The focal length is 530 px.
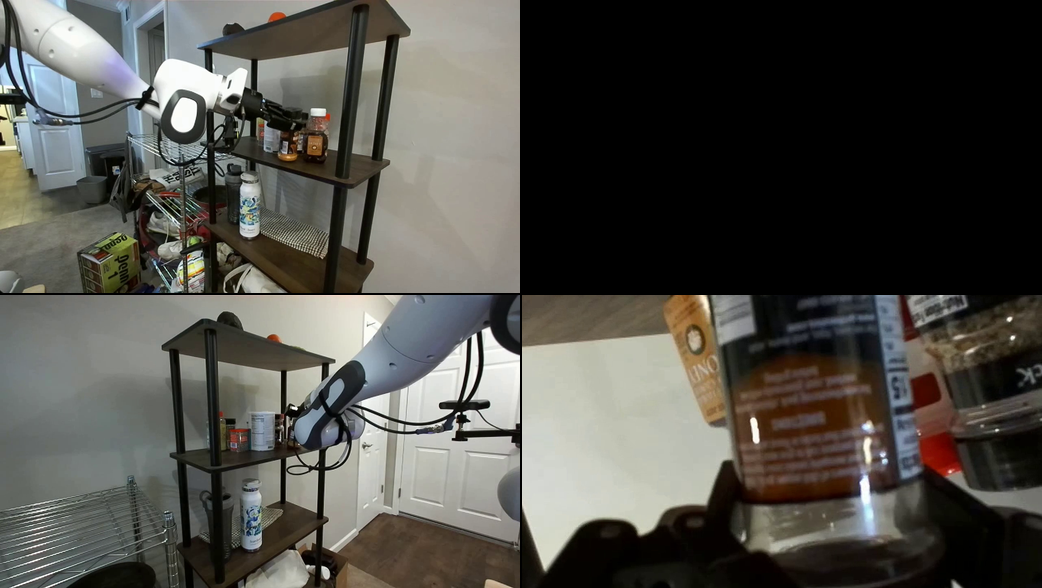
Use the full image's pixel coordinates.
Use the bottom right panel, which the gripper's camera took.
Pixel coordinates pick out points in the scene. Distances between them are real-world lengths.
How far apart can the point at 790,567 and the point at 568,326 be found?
227 mm

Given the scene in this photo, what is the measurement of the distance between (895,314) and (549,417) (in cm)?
69.9

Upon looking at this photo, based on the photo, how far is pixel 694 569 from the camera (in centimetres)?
11.0

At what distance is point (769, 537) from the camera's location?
0.420 feet

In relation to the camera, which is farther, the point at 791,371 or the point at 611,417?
the point at 611,417

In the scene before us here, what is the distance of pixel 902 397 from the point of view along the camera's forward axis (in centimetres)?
12.9

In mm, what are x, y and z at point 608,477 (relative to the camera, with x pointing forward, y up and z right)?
(715, -49, -242)

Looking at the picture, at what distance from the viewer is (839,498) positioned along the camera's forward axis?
123 millimetres

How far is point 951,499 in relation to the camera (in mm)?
145

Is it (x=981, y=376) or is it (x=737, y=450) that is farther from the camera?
(x=981, y=376)

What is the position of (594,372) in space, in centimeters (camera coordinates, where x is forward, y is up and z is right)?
(67.3, 9.0, -24.7)

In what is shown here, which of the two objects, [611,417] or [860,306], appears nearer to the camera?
[860,306]

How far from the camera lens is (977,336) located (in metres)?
0.186

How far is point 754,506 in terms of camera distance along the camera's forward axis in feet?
0.426

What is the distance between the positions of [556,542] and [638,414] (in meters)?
0.289

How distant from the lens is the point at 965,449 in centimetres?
20.4
